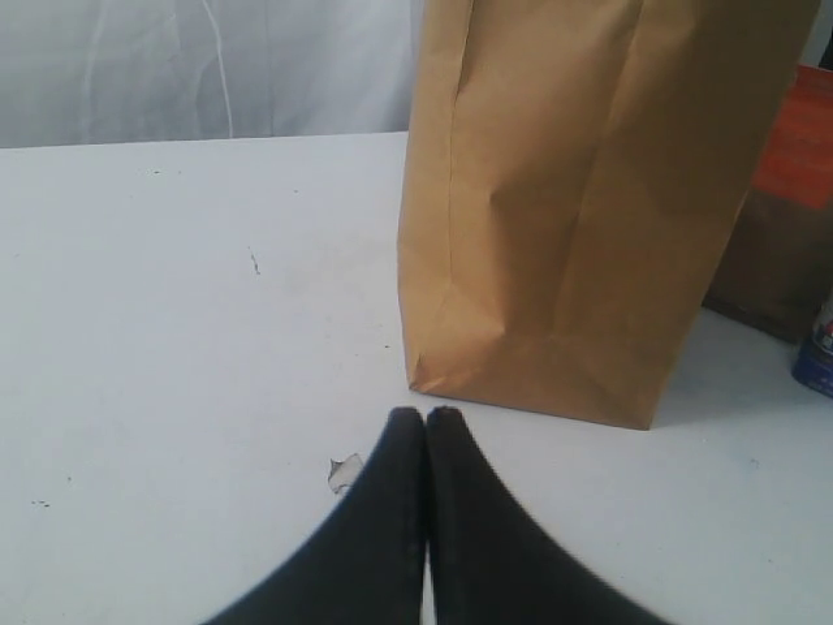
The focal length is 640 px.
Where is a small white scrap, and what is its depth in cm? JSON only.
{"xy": [345, 470], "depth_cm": 33.1}
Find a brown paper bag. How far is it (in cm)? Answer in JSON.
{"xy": [572, 208], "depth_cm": 29.3}
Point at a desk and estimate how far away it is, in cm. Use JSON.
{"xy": [156, 288], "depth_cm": 45.6}
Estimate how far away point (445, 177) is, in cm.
31.4
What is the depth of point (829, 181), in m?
0.42
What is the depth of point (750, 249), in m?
0.46
